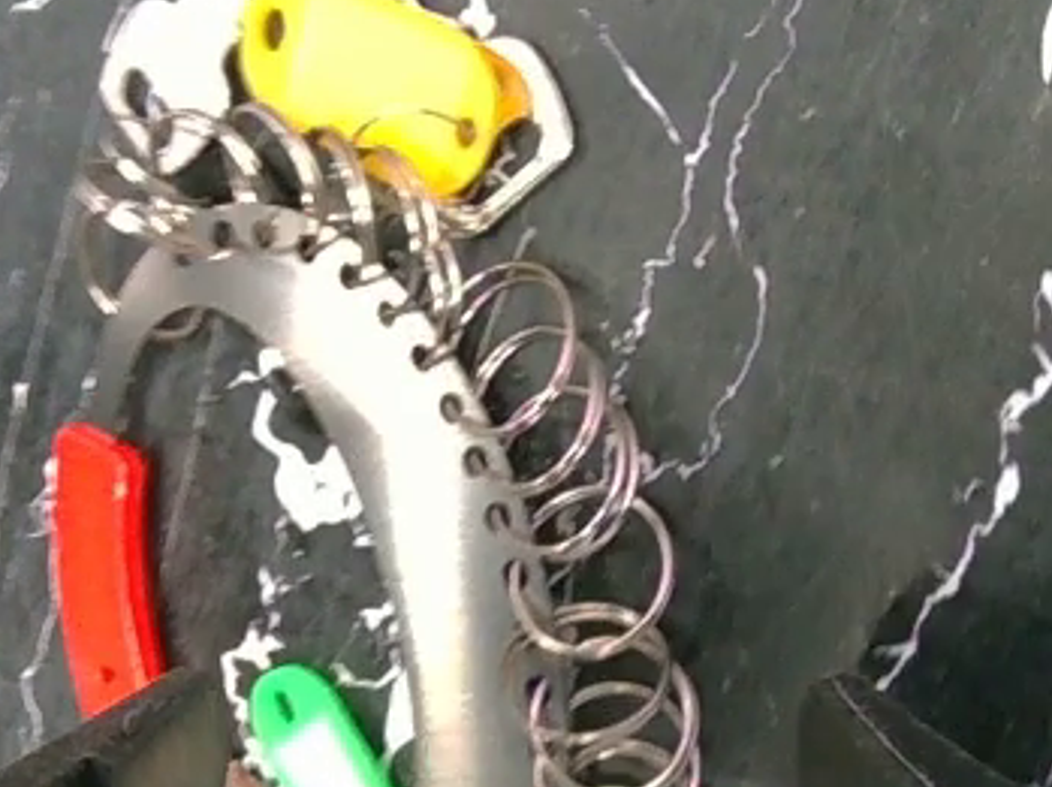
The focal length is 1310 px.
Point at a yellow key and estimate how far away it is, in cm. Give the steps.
Location: (360, 64)
Edges: (349, 137), (413, 7)
Span in the image = √((413 − 349)² + (137 − 7)²) = 145 px
Physical span ≈ 1.9 cm
Distance from the camera = focal length × physical span / span in the image = 1310 × 1.9 / 145 = 17.2 cm
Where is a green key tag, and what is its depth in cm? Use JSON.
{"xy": [333, 785], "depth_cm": 20.7}
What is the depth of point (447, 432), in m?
0.179
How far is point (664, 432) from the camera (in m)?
0.171
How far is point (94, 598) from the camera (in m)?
0.214
